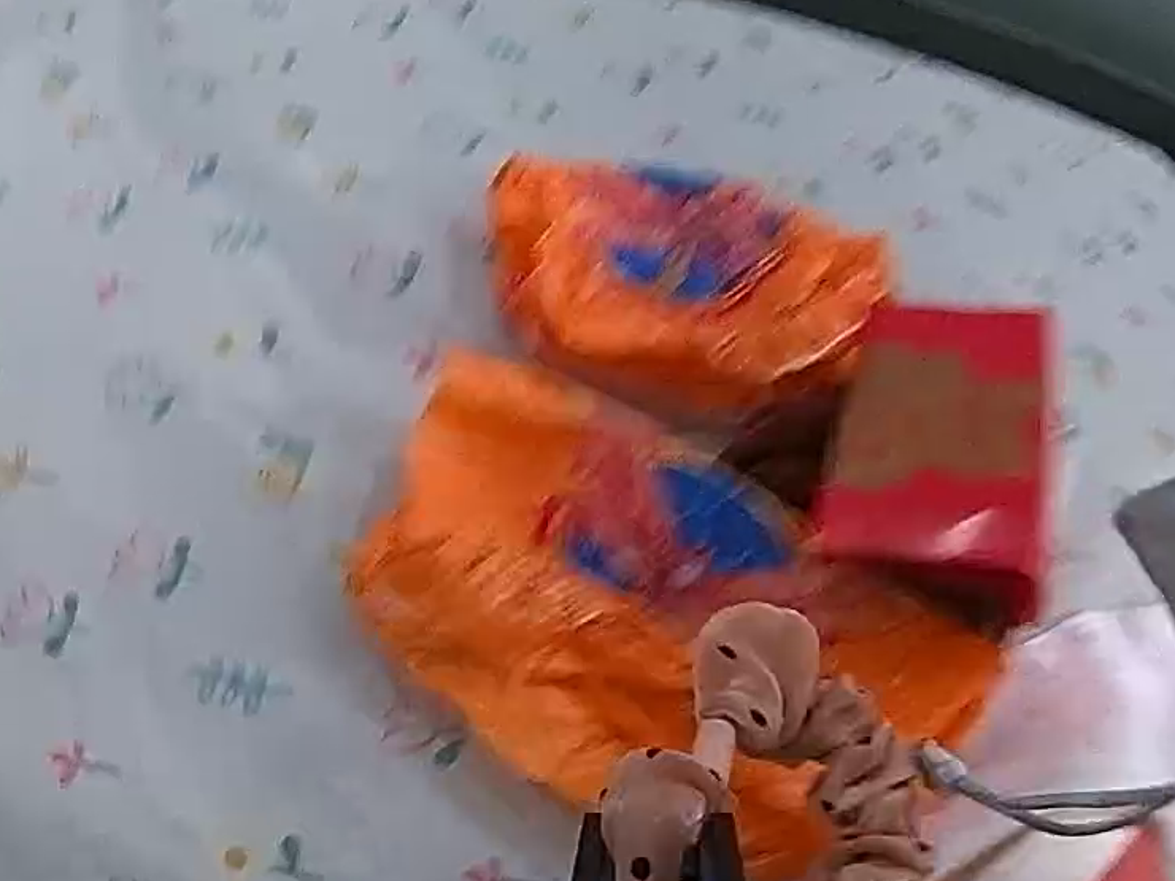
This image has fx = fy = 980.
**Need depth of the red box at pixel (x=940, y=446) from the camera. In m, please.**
It's 0.227 m away.

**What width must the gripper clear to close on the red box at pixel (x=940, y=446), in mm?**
Roughly 53 mm.

